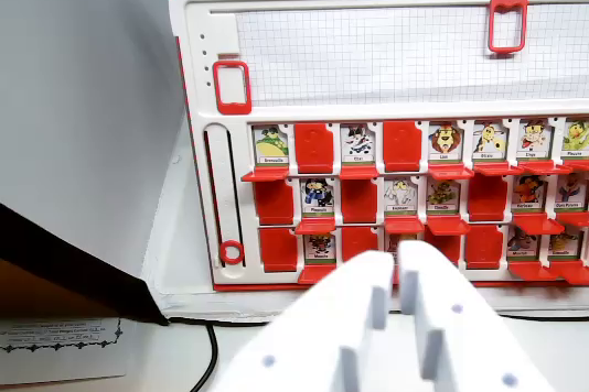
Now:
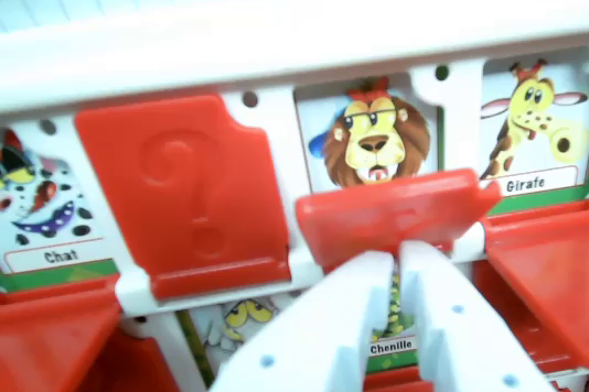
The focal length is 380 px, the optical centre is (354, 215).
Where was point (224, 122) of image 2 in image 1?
[413, 127]
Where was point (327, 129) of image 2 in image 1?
[434, 133]
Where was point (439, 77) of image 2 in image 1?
[463, 123]
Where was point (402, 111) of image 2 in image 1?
[453, 130]
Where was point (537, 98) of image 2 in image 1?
[489, 131]
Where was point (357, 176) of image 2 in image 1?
[439, 146]
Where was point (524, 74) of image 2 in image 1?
[485, 125]
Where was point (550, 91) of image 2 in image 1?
[493, 130]
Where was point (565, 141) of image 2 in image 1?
[498, 144]
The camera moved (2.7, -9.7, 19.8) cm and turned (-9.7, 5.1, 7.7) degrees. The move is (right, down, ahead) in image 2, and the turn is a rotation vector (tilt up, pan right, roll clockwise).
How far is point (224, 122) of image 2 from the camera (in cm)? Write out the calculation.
Match in image 1: (413, 127)
Lens distortion: small
With the camera's turn undone = (413, 127) rotated by (9.7, -5.1, -7.7) degrees = (364, 52)
Shift in x = 364 - 224 = 140 px
Pixels from centre = 364 - 354 = 10 px
Depth = (focal length * move right - pixels from centre * move ahead) / shift = (380 * 2.7 - 10 * 19.8) / 140 = (1026 - 198) / 140 = 828 / 140 = 5.9 cm
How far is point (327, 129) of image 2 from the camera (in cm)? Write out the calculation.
Match in image 1: (434, 133)
Lens distortion: small
With the camera's turn undone = (434, 133) rotated by (9.7, -5.1, -7.7) degrees = (386, 56)
Shift in y = 56 - 129 = -73 px
Pixels from centre = 56 - 215 = -159 px
Depth = (focal length * move down - pixels from centre * move ahead) / shift = (380 * (-9.7) - (-159) * 19.8) / (-73) = (-3686 - (-3148.2)) / (-73) = -537.8 / (-73) = 7.4 cm
